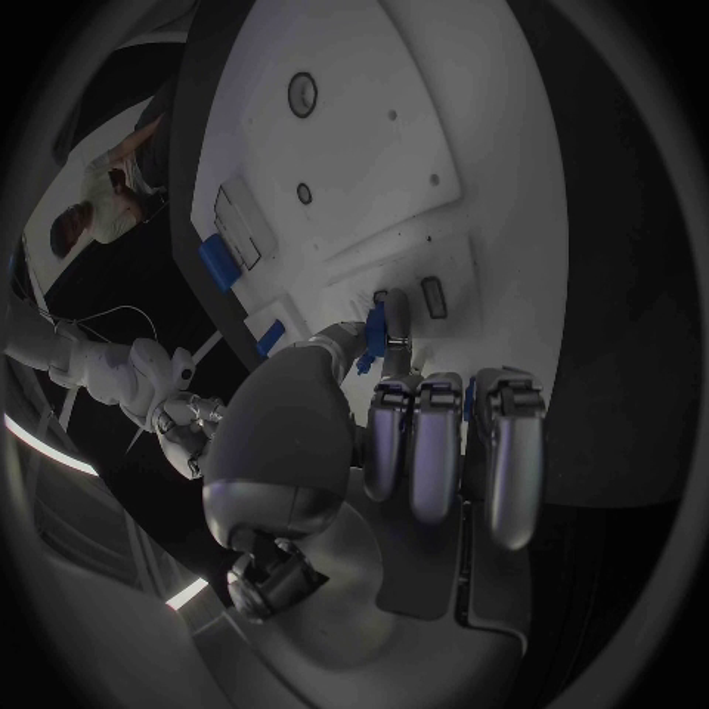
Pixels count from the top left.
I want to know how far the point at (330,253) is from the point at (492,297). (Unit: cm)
11.0 cm
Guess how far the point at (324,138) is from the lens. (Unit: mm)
86 mm
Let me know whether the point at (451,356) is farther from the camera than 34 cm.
no
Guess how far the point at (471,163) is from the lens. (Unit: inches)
2.7 in
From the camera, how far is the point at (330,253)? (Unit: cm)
13.8 cm
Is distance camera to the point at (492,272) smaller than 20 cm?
yes
